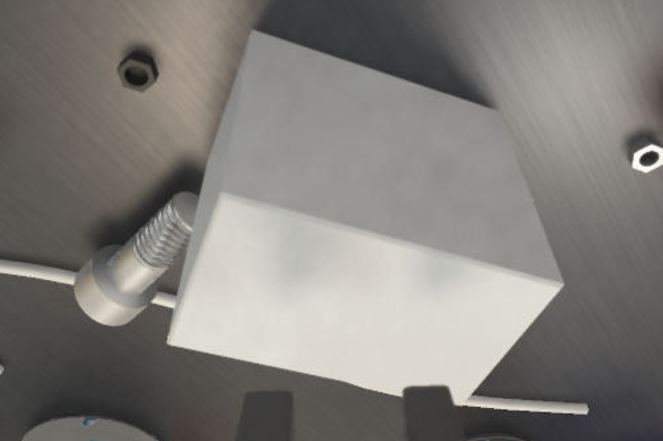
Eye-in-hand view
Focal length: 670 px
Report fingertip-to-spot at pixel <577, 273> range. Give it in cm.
15 cm
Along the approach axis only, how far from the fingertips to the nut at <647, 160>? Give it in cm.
9 cm
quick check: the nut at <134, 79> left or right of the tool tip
Left
